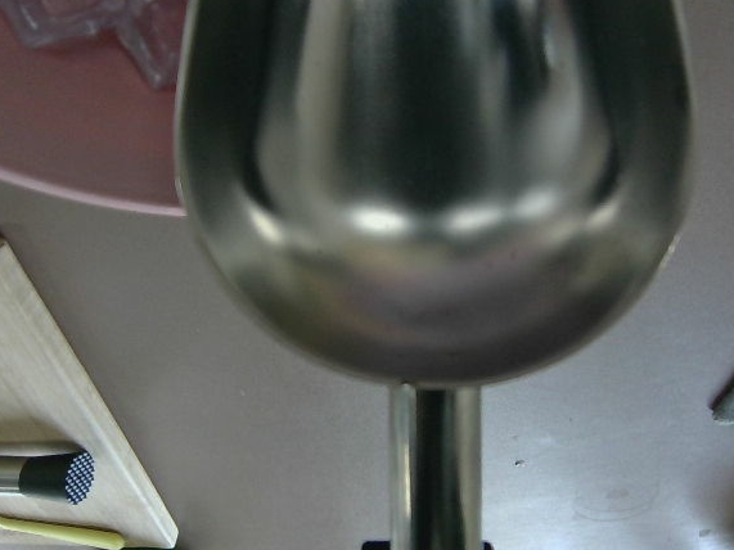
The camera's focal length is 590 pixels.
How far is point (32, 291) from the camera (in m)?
0.309
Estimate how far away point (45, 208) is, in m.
0.277
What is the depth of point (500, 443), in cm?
39.7
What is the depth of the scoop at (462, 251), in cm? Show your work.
Actual span ≈ 10.3 cm
Edges: (205, 251), (669, 251)
Apparent span = 669 - 205 = 464 px
Depth = focal length * actual span / apparent span = 590 * 10.3 / 464 = 13.1 cm
